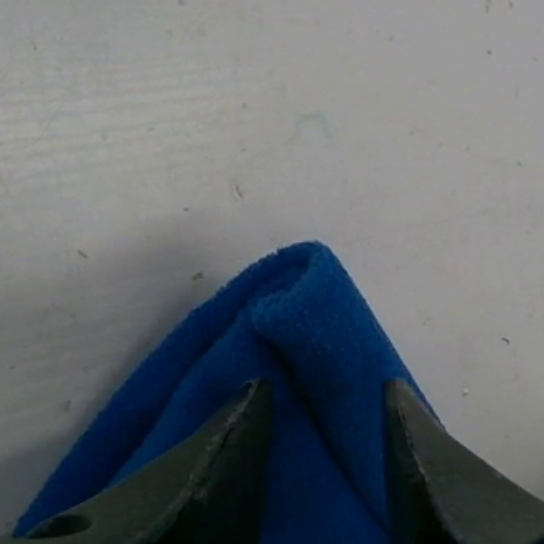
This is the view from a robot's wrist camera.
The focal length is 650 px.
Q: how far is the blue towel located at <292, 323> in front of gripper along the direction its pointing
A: 2.3 cm.
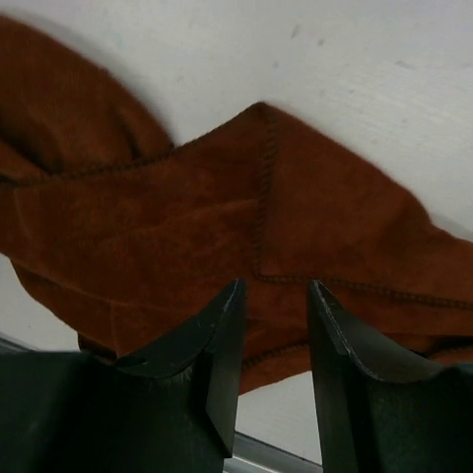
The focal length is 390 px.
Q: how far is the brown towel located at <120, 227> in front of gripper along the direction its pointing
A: 6.8 cm.
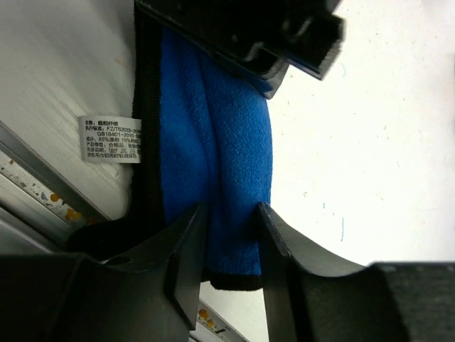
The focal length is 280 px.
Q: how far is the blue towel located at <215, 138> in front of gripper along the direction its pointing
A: 2.2 cm.
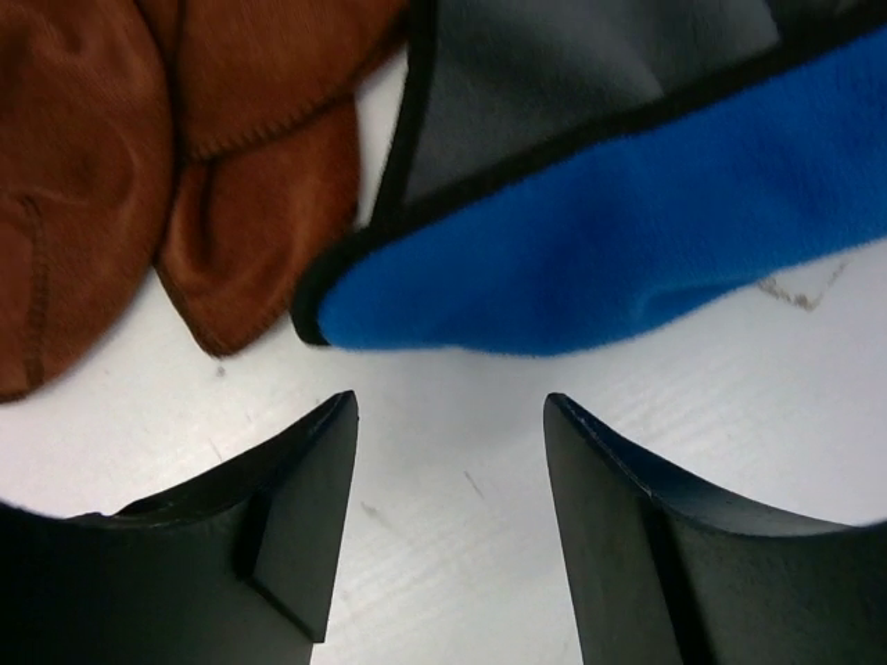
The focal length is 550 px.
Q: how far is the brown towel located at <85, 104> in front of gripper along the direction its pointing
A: 8.2 cm.
